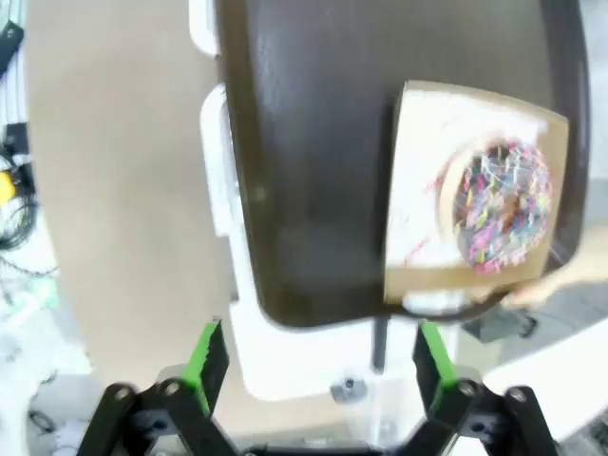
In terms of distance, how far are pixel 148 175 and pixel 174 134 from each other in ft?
0.196

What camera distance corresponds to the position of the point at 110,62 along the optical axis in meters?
0.335

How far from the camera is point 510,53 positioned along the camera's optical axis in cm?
22.4

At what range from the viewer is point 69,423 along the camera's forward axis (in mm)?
1505

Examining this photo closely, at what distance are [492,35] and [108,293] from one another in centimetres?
53.8

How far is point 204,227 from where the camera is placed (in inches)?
16.59

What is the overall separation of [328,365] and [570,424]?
1.198 m

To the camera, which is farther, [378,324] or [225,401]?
[225,401]

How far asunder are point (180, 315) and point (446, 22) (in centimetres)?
46.6

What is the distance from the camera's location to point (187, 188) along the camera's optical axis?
40.2cm

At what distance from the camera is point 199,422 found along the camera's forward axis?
0.078 m

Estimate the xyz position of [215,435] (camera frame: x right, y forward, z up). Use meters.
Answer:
(-0.022, 0.074, -0.049)

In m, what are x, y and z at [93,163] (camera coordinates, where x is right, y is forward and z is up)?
(-0.268, 0.371, 0.092)

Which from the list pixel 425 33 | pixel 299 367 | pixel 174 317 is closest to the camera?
pixel 425 33

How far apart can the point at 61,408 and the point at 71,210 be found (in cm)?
189.2

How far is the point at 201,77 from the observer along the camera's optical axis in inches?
14.26

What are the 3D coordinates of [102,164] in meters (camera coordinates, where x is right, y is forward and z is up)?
(-0.255, 0.374, 0.090)

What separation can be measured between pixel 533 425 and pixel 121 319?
0.505 m

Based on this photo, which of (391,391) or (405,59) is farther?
(391,391)

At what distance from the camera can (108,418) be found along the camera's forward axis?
0.076m

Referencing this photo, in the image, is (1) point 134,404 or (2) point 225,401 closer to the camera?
(1) point 134,404

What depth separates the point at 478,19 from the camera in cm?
21.4

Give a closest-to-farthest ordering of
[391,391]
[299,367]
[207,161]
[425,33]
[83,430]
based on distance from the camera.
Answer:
[425,33] < [391,391] < [207,161] < [299,367] < [83,430]
